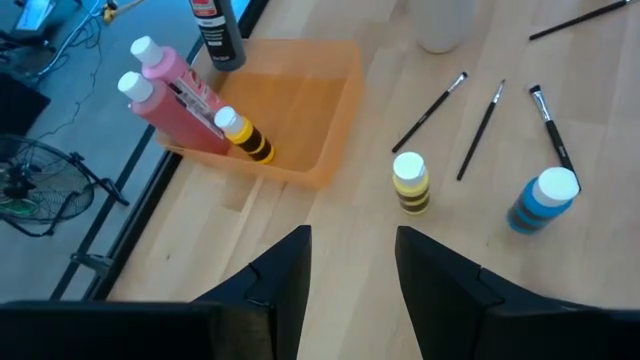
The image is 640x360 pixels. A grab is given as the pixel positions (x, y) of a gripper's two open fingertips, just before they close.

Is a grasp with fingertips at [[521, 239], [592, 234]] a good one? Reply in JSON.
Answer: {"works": false, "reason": "misses"}

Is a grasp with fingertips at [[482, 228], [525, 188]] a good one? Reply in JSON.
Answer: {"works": false, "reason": "finger_hits_object"}

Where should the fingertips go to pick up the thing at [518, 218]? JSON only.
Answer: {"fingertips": [[512, 202], [578, 195]]}

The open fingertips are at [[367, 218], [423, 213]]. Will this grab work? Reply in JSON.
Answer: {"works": false, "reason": "misses"}

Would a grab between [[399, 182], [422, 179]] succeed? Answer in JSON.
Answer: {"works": false, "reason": "too_narrow"}

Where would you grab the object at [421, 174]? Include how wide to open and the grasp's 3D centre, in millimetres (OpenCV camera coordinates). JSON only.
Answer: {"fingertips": [[384, 185], [438, 176]], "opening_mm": 51, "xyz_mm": [84, -2, 309]}

